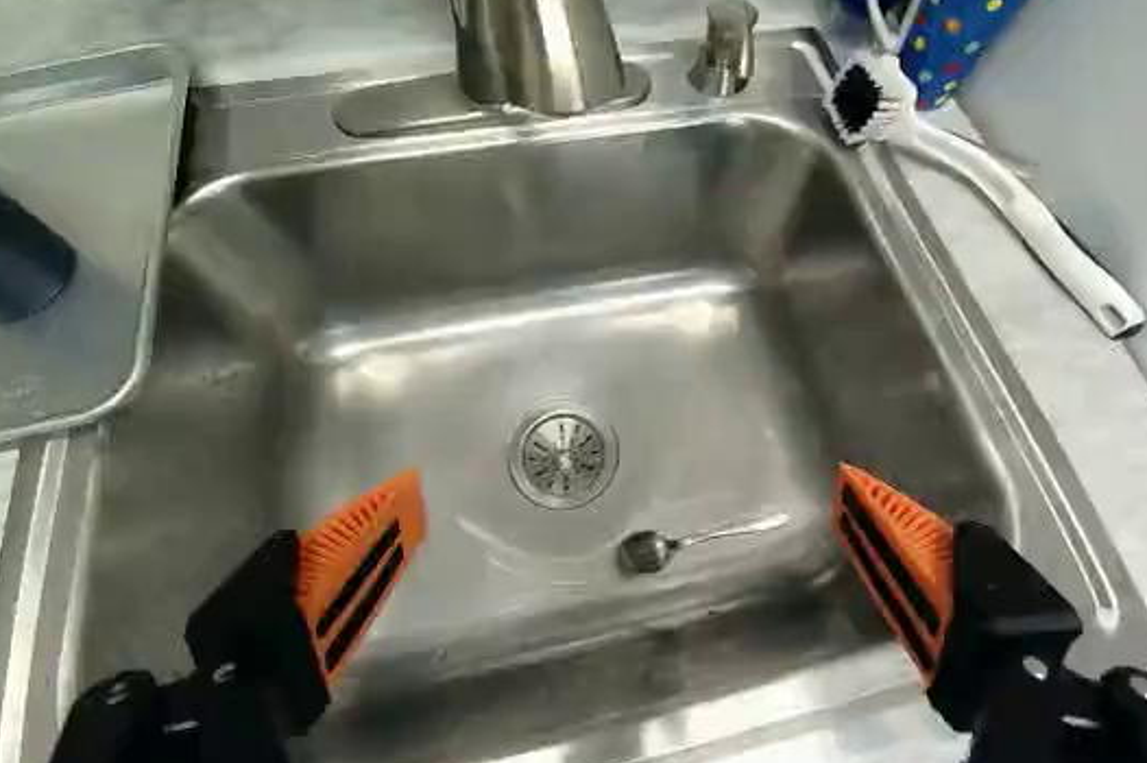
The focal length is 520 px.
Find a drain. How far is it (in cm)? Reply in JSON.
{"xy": [563, 458], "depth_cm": 53.2}
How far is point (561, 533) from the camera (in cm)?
50.0
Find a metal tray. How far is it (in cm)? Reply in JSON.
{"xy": [70, 352], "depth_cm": 31.6}
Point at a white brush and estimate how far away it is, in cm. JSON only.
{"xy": [1019, 216], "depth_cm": 39.7}
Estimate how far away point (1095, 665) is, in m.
0.284
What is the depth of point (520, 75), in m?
0.201
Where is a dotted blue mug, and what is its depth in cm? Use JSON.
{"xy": [973, 3], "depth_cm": 36.9}
